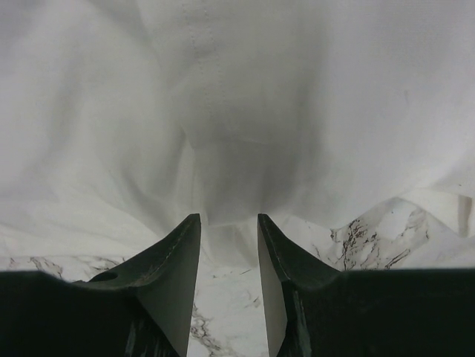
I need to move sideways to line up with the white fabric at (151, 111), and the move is 3.4cm to the left.
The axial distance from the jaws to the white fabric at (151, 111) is 2.8cm.
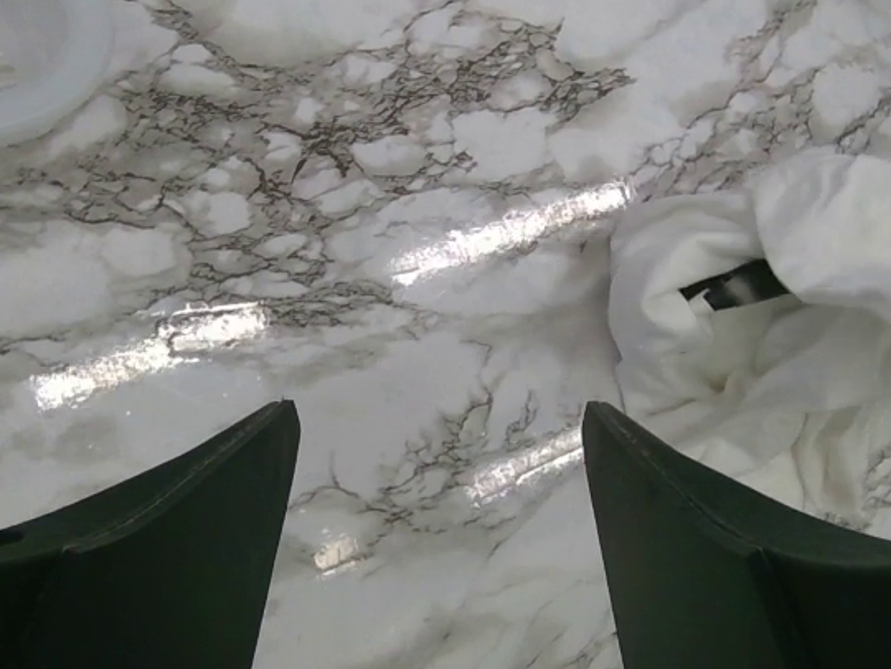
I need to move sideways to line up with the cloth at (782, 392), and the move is 17.0cm to the right.
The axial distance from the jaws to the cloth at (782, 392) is 10.7cm.
